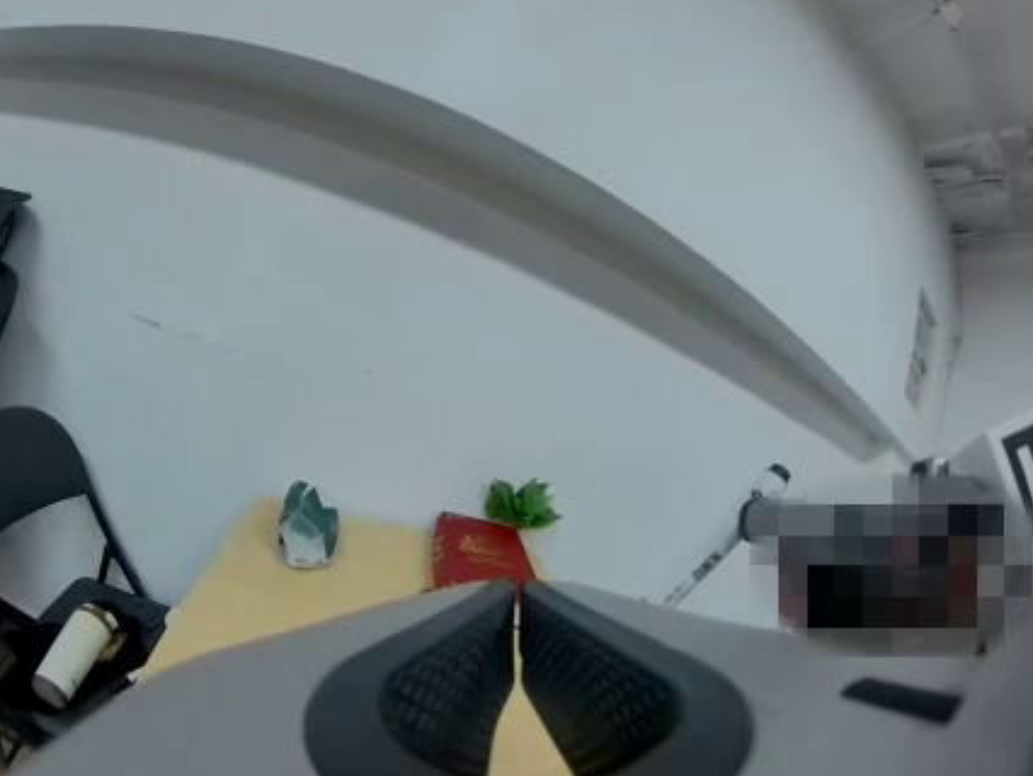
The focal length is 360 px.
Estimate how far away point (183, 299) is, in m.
0.54
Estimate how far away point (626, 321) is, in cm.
84.3
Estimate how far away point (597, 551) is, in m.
0.94
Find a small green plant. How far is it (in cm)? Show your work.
Position in the image: (524, 510)
Endpoints: (486, 504), (551, 504)
Span in pixels = 551 − 486 = 65 px
Physical span ≈ 15.3 cm
Distance from the camera = focal length × physical span / span in pixels = 360 × 15.3 / 65 = 84.7 cm
